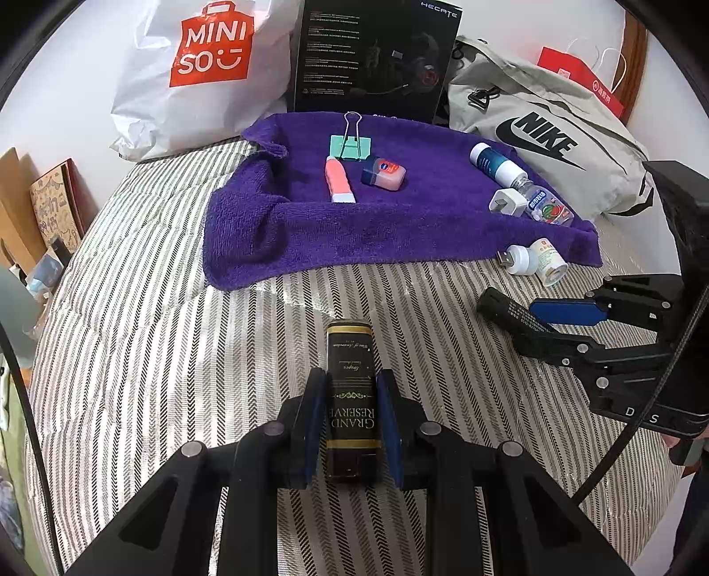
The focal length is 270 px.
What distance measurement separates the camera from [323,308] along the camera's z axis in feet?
0.493

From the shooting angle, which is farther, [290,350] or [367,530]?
[290,350]

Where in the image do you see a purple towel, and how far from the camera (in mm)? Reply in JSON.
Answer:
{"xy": [399, 226], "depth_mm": 156}

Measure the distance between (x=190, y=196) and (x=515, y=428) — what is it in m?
0.297

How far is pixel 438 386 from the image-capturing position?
5.13 inches

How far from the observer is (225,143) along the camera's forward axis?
269 mm

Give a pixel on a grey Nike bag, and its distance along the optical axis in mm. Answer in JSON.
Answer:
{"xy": [545, 138], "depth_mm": 254}

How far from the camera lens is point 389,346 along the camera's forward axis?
0.141m

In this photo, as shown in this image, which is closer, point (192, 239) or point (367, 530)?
point (367, 530)

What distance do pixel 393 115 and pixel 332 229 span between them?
299 mm

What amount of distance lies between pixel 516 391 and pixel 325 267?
0.139 m

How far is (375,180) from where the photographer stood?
212mm

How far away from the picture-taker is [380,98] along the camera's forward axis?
0.295 m

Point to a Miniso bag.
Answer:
(200, 67)

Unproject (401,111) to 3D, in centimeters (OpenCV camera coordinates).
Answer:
(7.4, -28.4, 31.6)

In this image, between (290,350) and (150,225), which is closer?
(290,350)

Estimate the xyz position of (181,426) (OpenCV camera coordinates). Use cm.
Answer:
(-8.1, 5.6, 10.2)

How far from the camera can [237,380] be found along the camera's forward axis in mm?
120

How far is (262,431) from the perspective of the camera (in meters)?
0.076

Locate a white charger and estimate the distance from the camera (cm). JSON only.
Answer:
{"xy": [505, 202], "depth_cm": 21.1}

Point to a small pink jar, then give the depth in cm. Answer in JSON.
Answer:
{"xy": [384, 173], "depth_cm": 20.8}

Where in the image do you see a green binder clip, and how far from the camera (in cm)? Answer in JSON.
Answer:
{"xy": [351, 145], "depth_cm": 24.1}

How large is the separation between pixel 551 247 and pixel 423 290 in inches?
4.96
